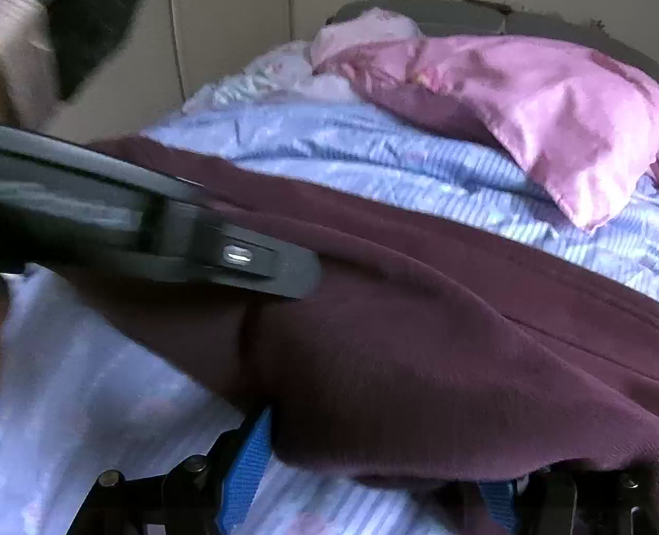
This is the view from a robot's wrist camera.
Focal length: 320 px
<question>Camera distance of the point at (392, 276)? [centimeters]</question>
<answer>11.9cm</answer>
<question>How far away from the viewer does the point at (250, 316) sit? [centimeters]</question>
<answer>12.8cm</answer>
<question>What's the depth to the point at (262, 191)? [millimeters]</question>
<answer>214mm</answer>
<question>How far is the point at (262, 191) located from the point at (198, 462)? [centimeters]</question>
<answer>17.8cm</answer>
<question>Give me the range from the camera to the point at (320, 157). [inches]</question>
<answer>13.3in</answer>
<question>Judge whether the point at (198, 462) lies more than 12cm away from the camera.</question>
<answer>nope</answer>
